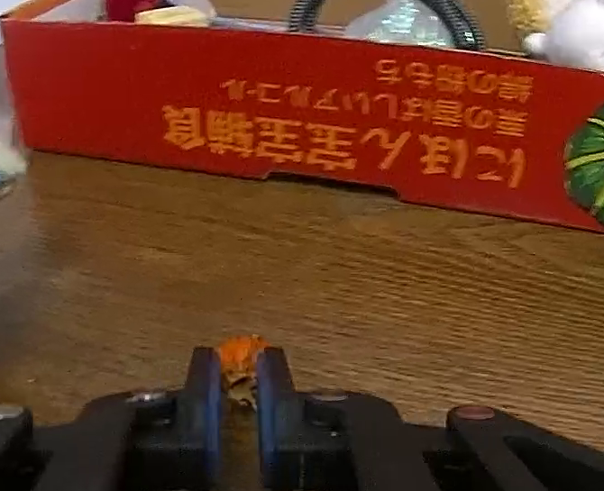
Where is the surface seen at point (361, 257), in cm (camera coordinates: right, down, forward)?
(2.2, 0.5, 25.4)

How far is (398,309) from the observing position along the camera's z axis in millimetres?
229

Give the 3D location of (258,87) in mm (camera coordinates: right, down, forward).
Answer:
(-17, -64, 267)

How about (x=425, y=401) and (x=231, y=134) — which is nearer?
(x=425, y=401)

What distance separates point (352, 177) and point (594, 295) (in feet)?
0.365

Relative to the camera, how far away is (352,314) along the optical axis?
22.6 cm

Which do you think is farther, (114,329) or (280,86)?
(280,86)

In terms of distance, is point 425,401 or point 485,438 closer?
point 485,438

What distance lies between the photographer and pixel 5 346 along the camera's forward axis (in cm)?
20.9

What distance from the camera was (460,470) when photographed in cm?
8.4

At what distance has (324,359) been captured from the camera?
209mm

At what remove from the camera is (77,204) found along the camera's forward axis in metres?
0.284

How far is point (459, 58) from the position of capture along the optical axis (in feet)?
0.778

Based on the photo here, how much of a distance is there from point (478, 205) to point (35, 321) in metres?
0.180

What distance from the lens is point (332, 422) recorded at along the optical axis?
0.325ft

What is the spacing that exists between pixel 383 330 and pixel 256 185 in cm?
10.4

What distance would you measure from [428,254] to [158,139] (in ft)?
0.433

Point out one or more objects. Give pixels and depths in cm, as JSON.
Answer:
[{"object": "box", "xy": [371, 141], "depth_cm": 26.9}]
